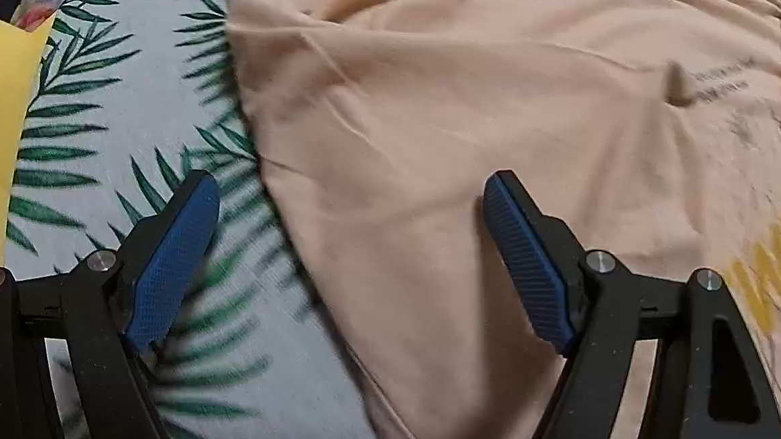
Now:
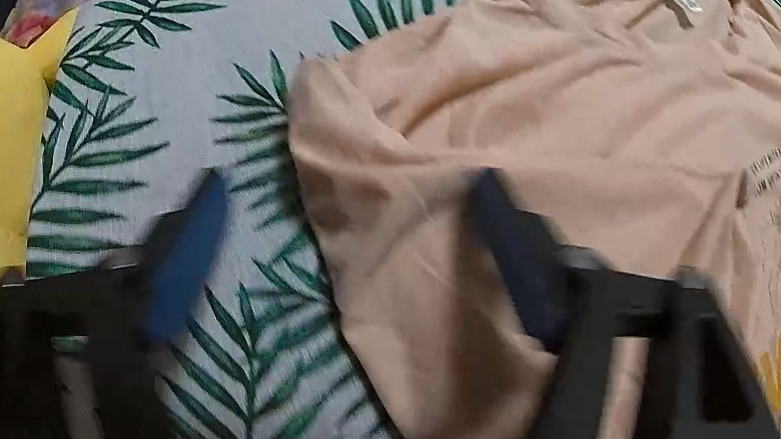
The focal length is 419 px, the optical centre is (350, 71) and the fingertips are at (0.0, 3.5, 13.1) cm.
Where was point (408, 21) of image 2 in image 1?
out of view
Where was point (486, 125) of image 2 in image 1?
[398, 18]
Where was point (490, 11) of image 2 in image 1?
out of view
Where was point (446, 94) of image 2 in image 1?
out of view
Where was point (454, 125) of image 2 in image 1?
[370, 20]
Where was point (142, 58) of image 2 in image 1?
out of view
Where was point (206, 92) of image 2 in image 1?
[173, 13]
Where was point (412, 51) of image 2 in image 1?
out of view
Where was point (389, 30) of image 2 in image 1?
out of view
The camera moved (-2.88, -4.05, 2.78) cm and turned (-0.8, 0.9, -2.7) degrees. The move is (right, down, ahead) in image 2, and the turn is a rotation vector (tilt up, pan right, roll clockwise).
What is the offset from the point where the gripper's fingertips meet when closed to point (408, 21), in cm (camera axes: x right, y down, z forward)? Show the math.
Match in image 1: out of view, so can't triangulate
Depth ≈ 17.3 cm
Right of the camera = (x - centre x) × depth / focal length = (408 - 350) × 17.3 / 419 = 2.4 cm
Down from the camera = (y - centre y) × depth / focal length = (21 - 71) × 17.3 / 419 = -2.1 cm
From the fingertips = (right, down, depth) - fingertips = (2.4, -2.1, 17.3) - (0.0, 3.5, 13.1) = (2.4, -5.6, 4.2) cm
Between the fingers? no
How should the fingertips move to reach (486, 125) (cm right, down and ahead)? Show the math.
Match in image 1: (398, 18)
Lens distortion: small
Corrected for the turn = (398, 18) rotated by (0.8, -0.9, 2.7) degrees = (394, 14)
Disparity in y = 14 - 125 = -111 px
Pixels from centre = 14 - 71 = -57 px
Depth = (focal length × move down - pixels from centre × move ahead) / disparity = (419 × (-4.05) - (-57) × 2.78) / (-111) = (-1696.95 - (-158.46)) / (-111) = -1538.49 / (-111) = 13.9 cm
Right of the camera ≈ 4.7 cm
Down from the camera ≈ 1.9 cm
From the fingertips = (right, down, depth) - fingertips = (4.7, 1.9, 13.9) - (0.0, 3.5, 13.1) = (4.7, -1.6, 0.8) cm
Between the fingers? maybe
